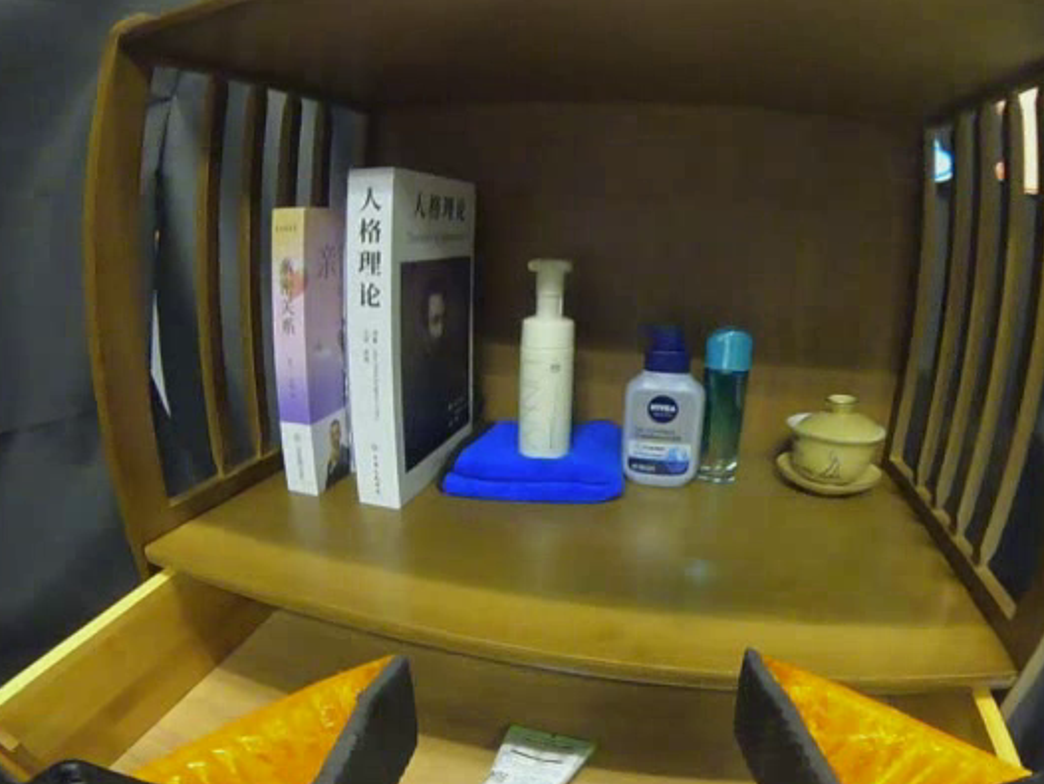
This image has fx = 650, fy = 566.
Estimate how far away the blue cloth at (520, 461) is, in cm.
49.0
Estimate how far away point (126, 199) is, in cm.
29.6
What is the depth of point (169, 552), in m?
0.351
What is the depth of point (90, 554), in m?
0.706
